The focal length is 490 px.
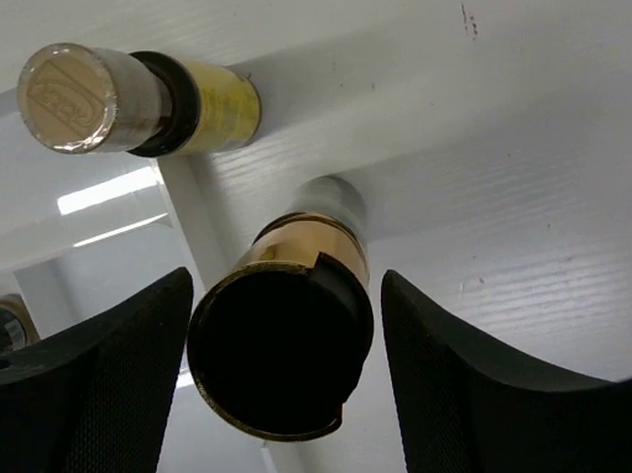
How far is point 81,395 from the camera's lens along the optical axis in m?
0.075

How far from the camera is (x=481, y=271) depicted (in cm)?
27.2

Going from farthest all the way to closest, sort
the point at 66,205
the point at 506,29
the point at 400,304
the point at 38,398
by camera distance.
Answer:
1. the point at 66,205
2. the point at 506,29
3. the point at 400,304
4. the point at 38,398

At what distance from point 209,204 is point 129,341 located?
18.6 cm

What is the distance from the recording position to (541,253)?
267 millimetres

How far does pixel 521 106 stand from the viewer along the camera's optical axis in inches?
9.84

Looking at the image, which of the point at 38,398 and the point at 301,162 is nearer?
the point at 38,398

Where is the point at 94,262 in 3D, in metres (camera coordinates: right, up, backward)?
(-0.133, -0.016, -0.288)

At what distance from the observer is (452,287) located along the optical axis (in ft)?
0.904

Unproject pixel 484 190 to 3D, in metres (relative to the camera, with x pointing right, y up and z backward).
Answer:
(0.090, 0.025, -0.261)

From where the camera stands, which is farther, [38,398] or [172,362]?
[172,362]

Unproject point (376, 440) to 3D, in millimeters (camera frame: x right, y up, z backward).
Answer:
(37, -125, -303)

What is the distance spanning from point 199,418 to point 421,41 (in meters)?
0.257

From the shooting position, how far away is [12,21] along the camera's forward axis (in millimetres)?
260

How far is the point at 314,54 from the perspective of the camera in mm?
252

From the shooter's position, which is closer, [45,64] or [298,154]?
[45,64]

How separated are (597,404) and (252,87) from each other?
0.234 meters

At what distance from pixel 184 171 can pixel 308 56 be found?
90mm

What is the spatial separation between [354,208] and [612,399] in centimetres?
21.9

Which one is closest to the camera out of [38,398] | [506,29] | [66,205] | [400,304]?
[38,398]

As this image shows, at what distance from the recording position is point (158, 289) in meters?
0.121

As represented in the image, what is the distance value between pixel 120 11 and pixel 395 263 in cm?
20.5

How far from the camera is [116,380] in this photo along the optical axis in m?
0.089
